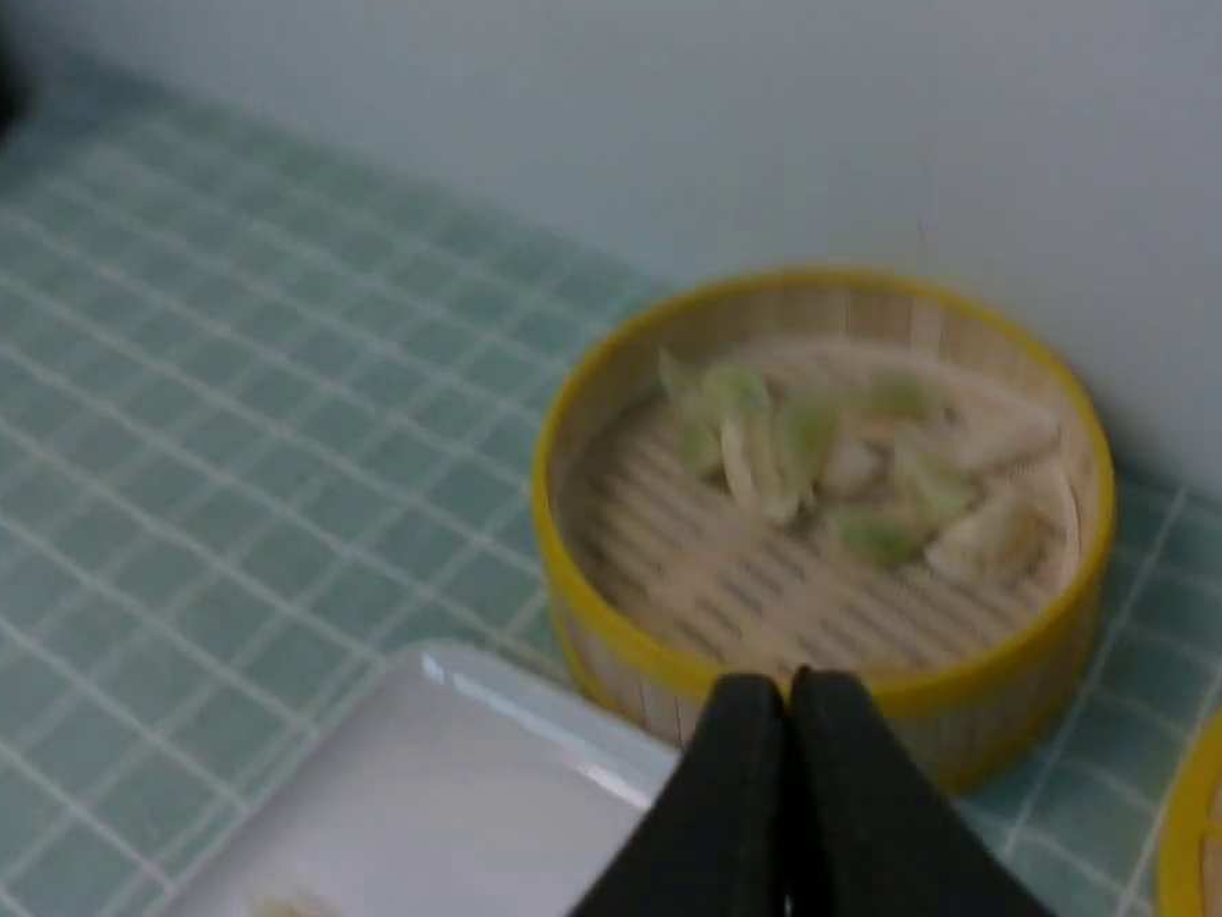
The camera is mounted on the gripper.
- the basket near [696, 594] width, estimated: 25.0cm
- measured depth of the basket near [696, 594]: 56.4cm
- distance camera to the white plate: 51.4cm
